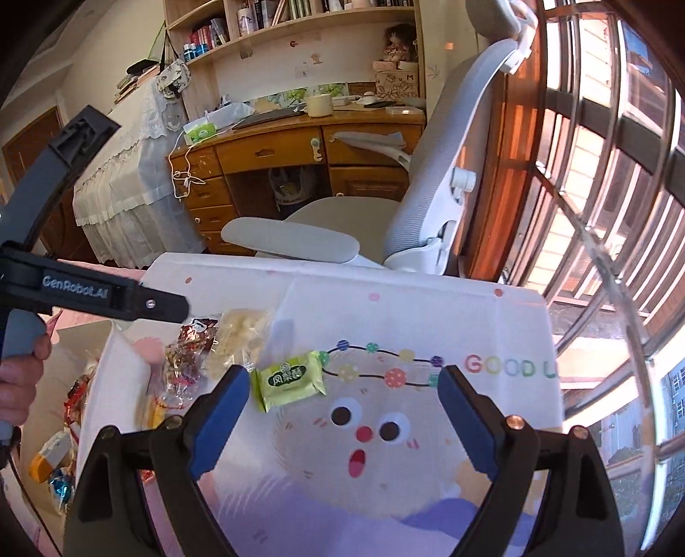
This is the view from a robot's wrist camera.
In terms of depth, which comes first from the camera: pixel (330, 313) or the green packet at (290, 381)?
The green packet at (290, 381)
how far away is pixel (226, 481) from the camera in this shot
18 cm
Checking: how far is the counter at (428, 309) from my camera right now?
28 cm
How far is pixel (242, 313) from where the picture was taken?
27 cm
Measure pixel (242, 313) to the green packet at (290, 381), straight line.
9 cm
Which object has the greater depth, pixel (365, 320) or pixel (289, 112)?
Pixel (289, 112)
